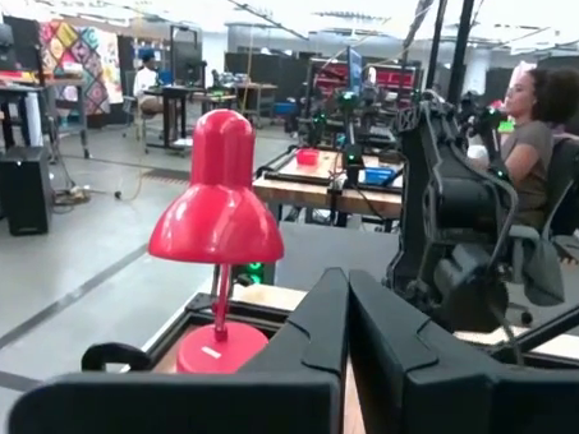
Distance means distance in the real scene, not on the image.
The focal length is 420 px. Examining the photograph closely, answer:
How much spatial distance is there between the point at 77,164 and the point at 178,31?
6.977 feet

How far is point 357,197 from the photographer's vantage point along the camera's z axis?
1691 millimetres

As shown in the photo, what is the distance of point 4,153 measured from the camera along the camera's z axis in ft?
10.75

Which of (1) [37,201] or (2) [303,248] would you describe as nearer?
(2) [303,248]

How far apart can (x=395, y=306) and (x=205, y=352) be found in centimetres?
60.6

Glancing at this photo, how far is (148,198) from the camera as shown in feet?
14.04

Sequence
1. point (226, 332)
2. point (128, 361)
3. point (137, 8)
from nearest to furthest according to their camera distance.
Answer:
1. point (128, 361)
2. point (226, 332)
3. point (137, 8)

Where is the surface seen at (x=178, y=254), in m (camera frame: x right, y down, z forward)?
(-0.089, 0.031, 0.340)

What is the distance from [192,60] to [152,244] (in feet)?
18.71

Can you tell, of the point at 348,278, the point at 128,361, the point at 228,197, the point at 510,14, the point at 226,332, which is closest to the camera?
the point at 348,278

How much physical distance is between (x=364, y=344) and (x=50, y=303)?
2.68 meters

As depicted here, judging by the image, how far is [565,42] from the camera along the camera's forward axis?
443.3 cm

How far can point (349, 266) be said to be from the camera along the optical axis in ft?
5.45

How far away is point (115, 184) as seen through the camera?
4689mm

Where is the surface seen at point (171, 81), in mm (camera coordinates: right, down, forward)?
(-1575, -1831, 5657)

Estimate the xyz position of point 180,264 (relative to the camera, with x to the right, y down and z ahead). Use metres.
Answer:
(-0.755, 0.336, 2.938)

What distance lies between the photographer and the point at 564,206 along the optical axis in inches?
76.33

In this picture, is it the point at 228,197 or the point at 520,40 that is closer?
the point at 228,197

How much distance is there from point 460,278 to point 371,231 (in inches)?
49.89

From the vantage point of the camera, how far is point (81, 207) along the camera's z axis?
153.32 inches

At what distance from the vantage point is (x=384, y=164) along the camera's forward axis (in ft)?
7.14

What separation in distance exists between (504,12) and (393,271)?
200.98 inches

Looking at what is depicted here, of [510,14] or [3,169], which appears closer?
[3,169]
